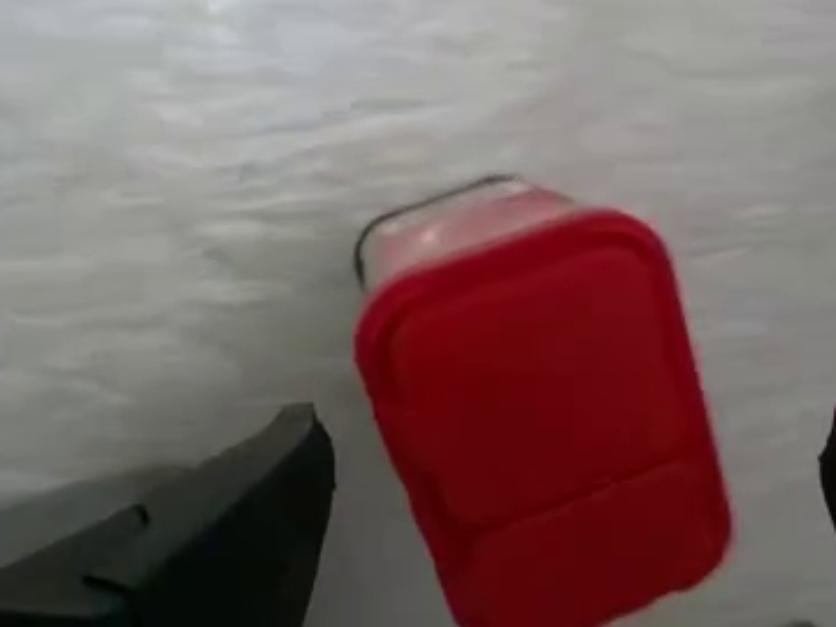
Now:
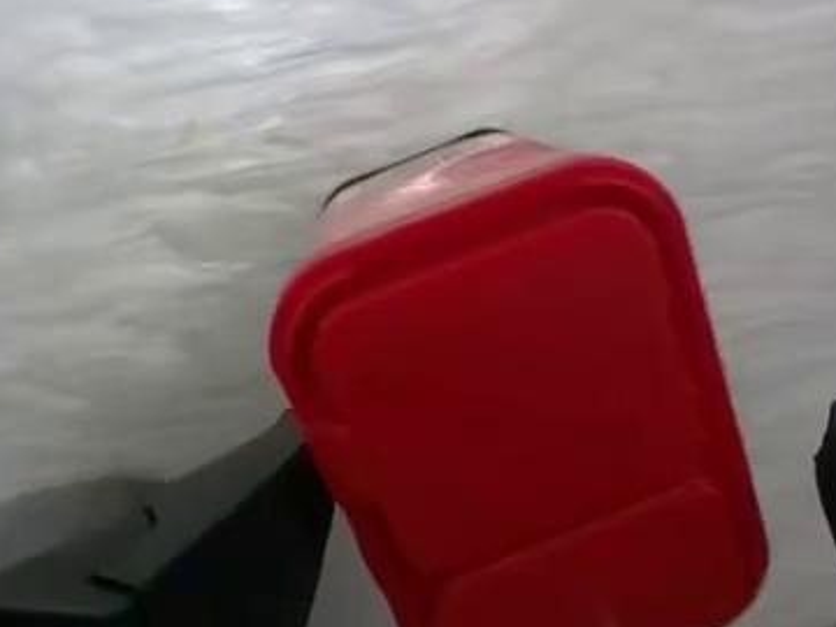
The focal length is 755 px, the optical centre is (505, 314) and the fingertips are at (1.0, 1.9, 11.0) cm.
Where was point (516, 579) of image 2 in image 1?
[530, 533]
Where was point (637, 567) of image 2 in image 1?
[624, 528]
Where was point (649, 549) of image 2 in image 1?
[634, 513]
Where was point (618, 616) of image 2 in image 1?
[613, 571]
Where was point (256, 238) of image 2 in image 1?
[297, 261]
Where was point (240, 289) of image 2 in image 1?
[280, 304]
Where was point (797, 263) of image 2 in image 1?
[764, 295]
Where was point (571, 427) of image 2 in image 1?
[579, 412]
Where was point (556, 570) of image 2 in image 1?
[561, 527]
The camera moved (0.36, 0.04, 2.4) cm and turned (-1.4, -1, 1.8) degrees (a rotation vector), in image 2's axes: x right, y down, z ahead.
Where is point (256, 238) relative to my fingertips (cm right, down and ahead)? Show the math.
In image 1: (297, 261)
Lens distortion: small
Without the rotation = (297, 261) rotated by (1.4, 1, -1.8) degrees = (309, 249)
Shift in x = 309 − 256 = 53 px
Pixels from centre = 309 − 505 = -196 px
Depth = (focal length × move right − pixels from centre × move ahead) ÷ shift = (755 × 0.36 − (-196) × 2.4) ÷ 53 = (271.8 − (-470.4)) ÷ 53 = 742.2 ÷ 53 = 14.0 cm
Right of the camera = (x − centre x) × depth ÷ focal length = (256 − 505) × 14.0 ÷ 755 = -4.6 cm
Down from the camera = (y − centre y) × depth ÷ focal length = (238 − 314) × 14.0 ÷ 755 = -1.4 cm
From the fingertips = (right, down, depth) − fingertips = (-4.6, -1.4, 14.0) − (1.0, 1.9, 11.0) = (-5.6, -3.3, 3.0) cm
If I closed now, would that point be between the fingertips? no
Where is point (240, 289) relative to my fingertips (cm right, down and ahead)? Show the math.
In image 1: (280, 304)
Lens distortion: small
Without the rotation = (280, 304) rotated by (1.4, 1, -1.8) degrees = (294, 292)
Shift in x = 294 − 240 = 54 px
Pixels from centre = 294 − 505 = -211 px
Depth = (focal length × move right − pixels from centre × move ahead) ÷ shift = (755 × 0.36 − (-211) × 2.4) ÷ 54 = (271.8 − (-506.4)) ÷ 54 = 778.2 ÷ 54 = 14.4 cm
Right of the camera = (x − centre x) × depth ÷ focal length = (240 − 505) × 14.4 ÷ 755 = -5.1 cm
Down from the camera = (y − centre y) × depth ÷ focal length = (289 − 314) × 14.4 ÷ 755 = -0.5 cm
From the fingertips = (right, down, depth) − fingertips = (-5.1, -0.5, 14.4) − (1.0, 1.9, 11.0) = (-6.1, -2.4, 3.4) cm
If I closed now, would that point be between the fingertips? no
